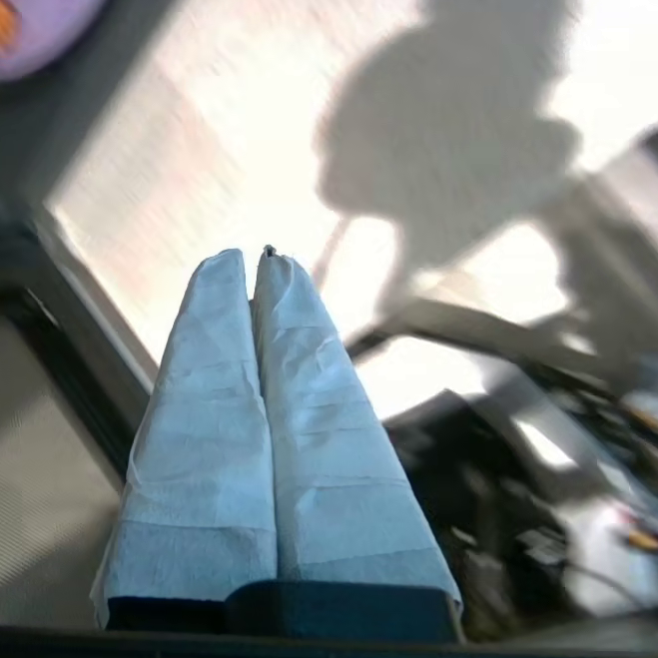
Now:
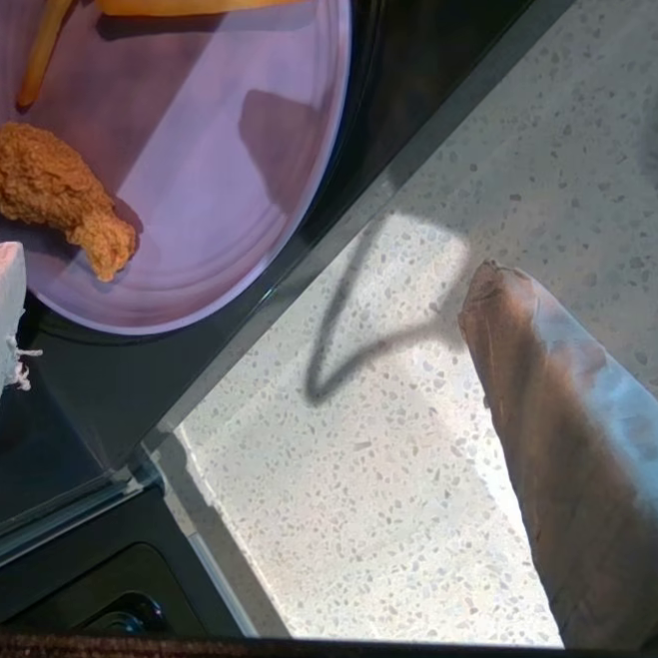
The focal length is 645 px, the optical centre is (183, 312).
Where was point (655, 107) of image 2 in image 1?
out of view
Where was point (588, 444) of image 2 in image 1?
on the gripper
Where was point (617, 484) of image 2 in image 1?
on the gripper
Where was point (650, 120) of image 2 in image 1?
out of view
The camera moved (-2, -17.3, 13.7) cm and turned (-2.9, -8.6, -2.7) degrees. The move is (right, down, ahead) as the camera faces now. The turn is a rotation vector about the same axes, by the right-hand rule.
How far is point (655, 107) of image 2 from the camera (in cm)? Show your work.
Match in image 1: out of view, so can't triangulate
Depth by eye: about 20.5 cm
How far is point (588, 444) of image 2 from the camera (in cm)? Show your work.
Match in image 1: it moves with the camera, so can't triangulate
Depth by eye: about 8.4 cm
